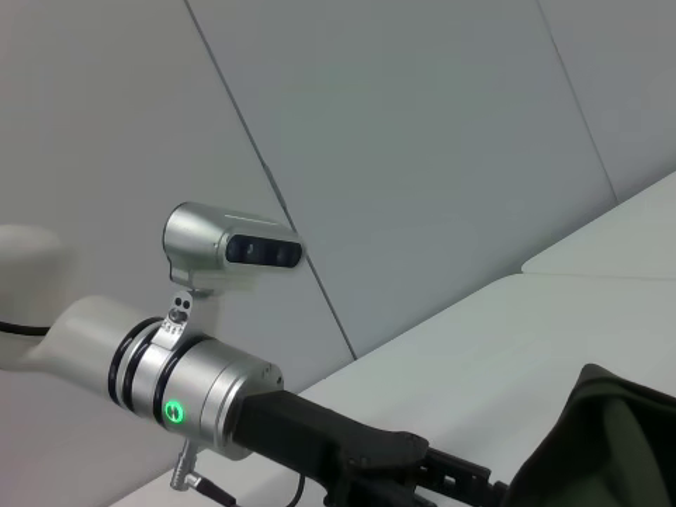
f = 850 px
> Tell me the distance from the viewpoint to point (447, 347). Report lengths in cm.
81.5
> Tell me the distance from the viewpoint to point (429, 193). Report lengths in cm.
93.7
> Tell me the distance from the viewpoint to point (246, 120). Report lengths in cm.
85.9
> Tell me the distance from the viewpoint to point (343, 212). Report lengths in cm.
90.0
